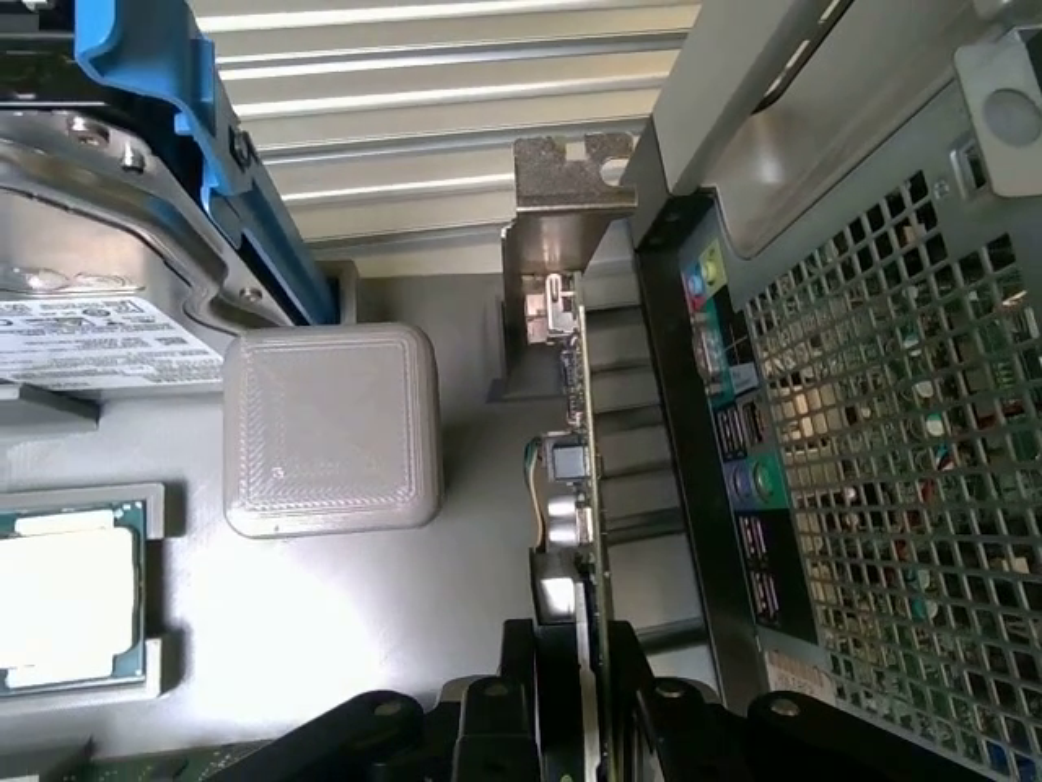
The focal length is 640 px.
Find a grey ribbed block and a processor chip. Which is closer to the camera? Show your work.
Grey ribbed block: pixel (336, 426), depth ≈ 8.5 cm
Processor chip: pixel (57, 603), depth ≈ 19.1 cm
Comparison: 8.5 < 19.1
Closer to the camera: grey ribbed block
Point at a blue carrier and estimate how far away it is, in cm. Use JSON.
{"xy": [155, 98], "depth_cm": 8.5}
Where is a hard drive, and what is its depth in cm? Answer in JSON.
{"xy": [82, 263], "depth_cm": 11.1}
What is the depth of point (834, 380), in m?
0.152
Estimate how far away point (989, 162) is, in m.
0.089
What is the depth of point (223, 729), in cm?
20.0
